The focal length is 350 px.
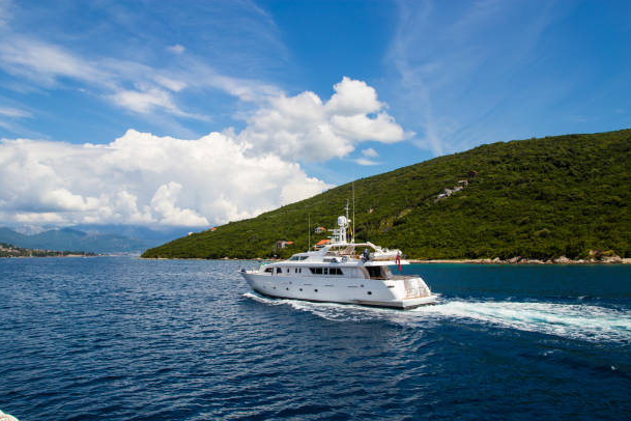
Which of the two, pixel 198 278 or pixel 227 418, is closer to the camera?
pixel 227 418

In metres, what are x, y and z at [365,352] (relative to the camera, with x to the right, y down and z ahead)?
(2.92, 8.34, 20.77)

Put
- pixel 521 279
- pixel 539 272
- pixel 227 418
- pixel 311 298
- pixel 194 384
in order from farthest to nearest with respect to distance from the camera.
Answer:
pixel 539 272 → pixel 521 279 → pixel 311 298 → pixel 194 384 → pixel 227 418

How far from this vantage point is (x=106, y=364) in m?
18.9

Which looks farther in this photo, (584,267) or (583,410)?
(584,267)

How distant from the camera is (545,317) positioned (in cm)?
2717

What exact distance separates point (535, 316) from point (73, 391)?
99.4 feet

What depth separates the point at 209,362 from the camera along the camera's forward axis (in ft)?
62.7

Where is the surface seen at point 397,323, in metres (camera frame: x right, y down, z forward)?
(6.39, 8.82, 27.60)

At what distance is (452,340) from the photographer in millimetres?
22404

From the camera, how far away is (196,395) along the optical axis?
1490 cm

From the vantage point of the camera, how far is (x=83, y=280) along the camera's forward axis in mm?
67542

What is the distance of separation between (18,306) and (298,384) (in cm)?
3687

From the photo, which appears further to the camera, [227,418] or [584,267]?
[584,267]

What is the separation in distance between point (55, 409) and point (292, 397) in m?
9.29

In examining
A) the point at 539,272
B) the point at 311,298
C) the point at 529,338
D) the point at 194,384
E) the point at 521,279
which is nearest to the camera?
the point at 194,384

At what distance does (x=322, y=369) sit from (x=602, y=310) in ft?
85.2

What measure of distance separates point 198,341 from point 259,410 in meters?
11.4

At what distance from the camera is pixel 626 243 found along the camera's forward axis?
7958 cm

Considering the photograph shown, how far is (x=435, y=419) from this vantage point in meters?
12.6

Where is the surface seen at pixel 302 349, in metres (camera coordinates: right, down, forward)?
(-0.81, 8.45, 21.34)

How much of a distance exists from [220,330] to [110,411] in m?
13.1

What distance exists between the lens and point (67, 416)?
1319 centimetres
